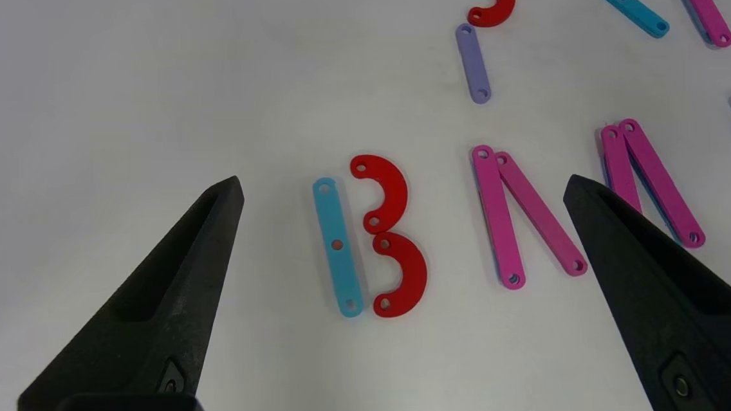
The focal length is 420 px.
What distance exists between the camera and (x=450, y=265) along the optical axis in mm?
356

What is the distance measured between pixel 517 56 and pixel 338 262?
27.3cm

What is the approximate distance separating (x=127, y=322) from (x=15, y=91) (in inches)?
17.73

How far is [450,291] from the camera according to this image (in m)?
0.350

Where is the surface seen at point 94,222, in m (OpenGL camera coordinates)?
(-0.234, -0.015, -0.361)

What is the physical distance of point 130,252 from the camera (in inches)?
13.94

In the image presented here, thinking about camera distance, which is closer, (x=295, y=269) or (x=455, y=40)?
(x=295, y=269)

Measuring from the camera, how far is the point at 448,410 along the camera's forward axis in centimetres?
32.5

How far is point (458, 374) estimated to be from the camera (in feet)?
1.092

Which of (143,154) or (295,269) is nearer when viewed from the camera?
(295,269)

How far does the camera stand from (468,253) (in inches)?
14.14

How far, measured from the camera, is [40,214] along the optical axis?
14.27 inches

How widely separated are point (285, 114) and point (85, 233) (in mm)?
201

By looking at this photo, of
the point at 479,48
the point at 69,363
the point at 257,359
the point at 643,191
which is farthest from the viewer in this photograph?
the point at 479,48

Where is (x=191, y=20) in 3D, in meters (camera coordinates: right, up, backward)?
(-0.176, 0.186, -0.420)

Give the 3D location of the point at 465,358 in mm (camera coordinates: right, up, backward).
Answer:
(82, -125, -336)

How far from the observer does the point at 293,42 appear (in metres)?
0.415

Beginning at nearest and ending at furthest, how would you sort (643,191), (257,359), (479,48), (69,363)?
(69,363)
(257,359)
(643,191)
(479,48)

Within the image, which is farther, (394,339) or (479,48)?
(479,48)

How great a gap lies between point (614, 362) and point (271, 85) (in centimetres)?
39.0

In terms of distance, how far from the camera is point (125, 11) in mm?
422

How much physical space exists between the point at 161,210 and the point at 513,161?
318 mm
